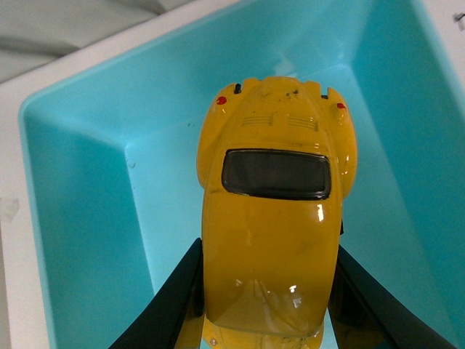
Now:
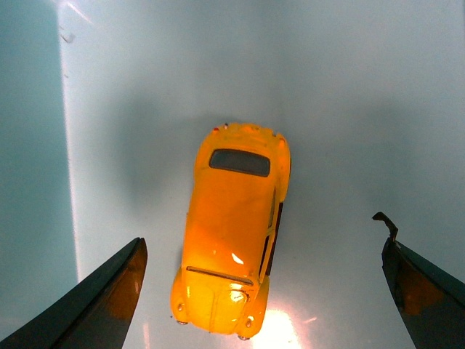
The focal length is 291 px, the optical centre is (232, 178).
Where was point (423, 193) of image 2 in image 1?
[366, 212]
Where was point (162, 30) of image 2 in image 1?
[189, 148]
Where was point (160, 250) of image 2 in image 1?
hidden
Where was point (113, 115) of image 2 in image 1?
[170, 204]
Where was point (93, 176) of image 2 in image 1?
[164, 243]
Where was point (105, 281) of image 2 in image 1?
on the gripper
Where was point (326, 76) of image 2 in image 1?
hidden
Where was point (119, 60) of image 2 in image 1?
[168, 171]
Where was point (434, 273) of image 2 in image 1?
on the gripper
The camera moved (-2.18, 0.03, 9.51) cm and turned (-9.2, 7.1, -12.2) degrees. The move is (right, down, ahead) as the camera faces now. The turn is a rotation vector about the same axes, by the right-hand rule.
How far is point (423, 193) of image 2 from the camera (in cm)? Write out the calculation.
In image 1: (366, 212)
Lens distortion: small
Without the rotation = (366, 212) rotated by (9.2, -7.1, 12.2) degrees = (319, 187)
Shift in x = 319 - 423 = -104 px
Pixels from centre = 319 - 232 = 87 px
Depth = (focal length × move right - pixels from centre × move ahead) / shift = (291 × (-2.18) - 87 × 9.51) / (-104) = (-634.38 - 827.37) / (-104) = -1461.75 / (-104) = 14.1 cm
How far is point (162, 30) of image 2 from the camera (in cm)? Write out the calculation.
In image 1: (189, 148)
Lens distortion: small
Without the rotation = (189, 148) rotated by (9.2, -7.1, 12.2) degrees = (162, 85)
Shift in y = 85 - 30 = 55 px
Pixels from centre = 85 - 178 = -93 px
Depth = (focal length × move down - pixels from centre × move ahead) / shift = (291 × 0.03 - (-93) × 9.51) / 55 = (8.73 - (-884.43)) / 55 = 893.16 / 55 = 16.2 cm
